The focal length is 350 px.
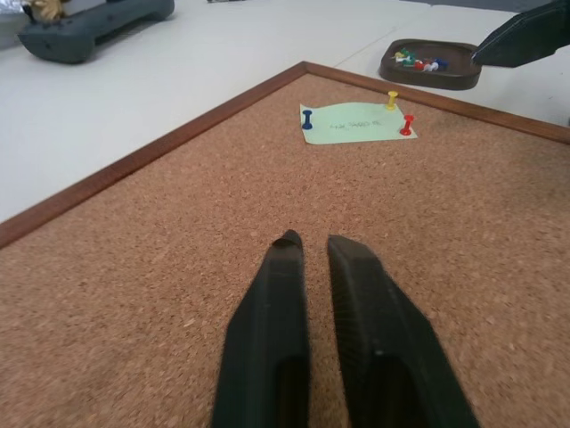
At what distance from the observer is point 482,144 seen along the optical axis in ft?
0.745

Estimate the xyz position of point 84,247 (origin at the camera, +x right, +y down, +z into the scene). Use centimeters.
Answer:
(-10.2, 1.5, 17.7)

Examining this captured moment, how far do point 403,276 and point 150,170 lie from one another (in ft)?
0.534

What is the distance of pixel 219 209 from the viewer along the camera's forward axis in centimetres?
19.2

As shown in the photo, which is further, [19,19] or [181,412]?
[19,19]

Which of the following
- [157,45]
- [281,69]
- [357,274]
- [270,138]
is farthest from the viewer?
[157,45]

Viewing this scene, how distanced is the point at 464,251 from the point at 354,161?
0.279ft

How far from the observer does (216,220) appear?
18.6cm

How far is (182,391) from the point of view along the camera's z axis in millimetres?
124

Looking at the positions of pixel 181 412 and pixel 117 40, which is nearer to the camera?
pixel 181 412

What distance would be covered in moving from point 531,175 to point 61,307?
25.4 cm

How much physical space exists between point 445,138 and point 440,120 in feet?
0.082

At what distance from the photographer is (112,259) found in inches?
6.69

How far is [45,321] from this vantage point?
0.147 m

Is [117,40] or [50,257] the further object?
[117,40]

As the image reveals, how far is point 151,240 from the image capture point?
7.00 inches

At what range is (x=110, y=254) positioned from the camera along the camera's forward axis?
0.173 metres

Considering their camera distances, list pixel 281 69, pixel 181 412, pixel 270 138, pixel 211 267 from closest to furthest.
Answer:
1. pixel 181 412
2. pixel 211 267
3. pixel 270 138
4. pixel 281 69

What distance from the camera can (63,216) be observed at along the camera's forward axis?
0.195m

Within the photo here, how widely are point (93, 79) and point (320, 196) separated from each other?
0.999ft

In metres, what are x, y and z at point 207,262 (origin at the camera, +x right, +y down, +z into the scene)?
(-0.037, 0.021, 0.166)

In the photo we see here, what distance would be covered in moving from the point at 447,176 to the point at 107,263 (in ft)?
0.622

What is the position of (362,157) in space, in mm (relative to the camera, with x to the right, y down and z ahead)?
(48, -38, 223)
